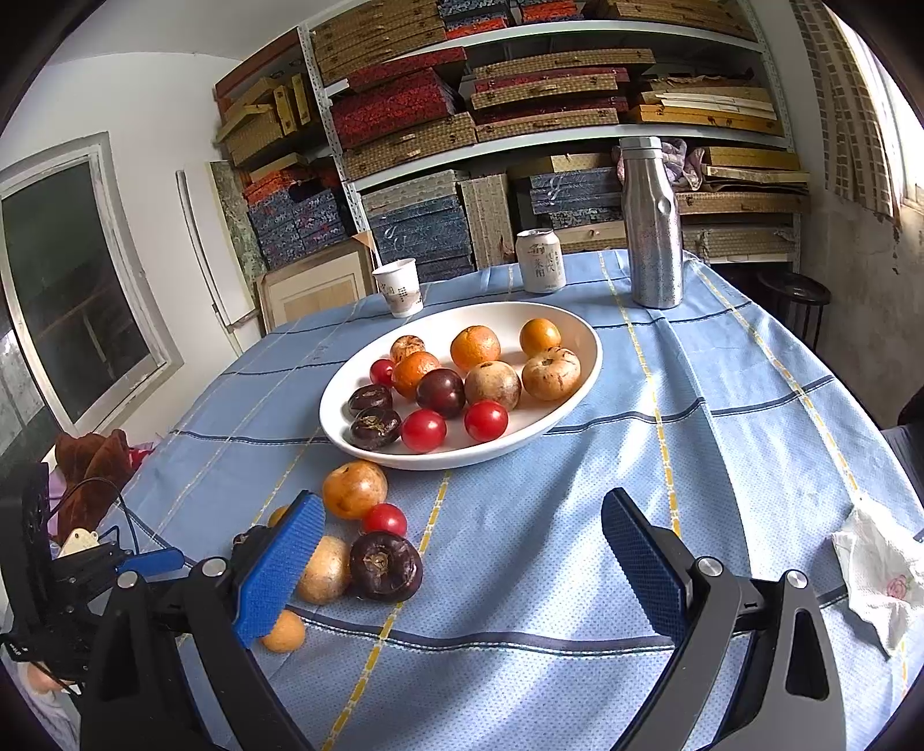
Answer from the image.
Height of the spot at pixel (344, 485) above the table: 0.03 meters.
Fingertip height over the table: 0.08 meters.
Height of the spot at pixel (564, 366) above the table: 0.04 meters.
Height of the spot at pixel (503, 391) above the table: 0.03 meters.
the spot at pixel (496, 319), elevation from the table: 0.02 meters.
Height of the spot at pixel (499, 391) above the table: 0.03 meters.
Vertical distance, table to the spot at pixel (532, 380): 0.03 meters.
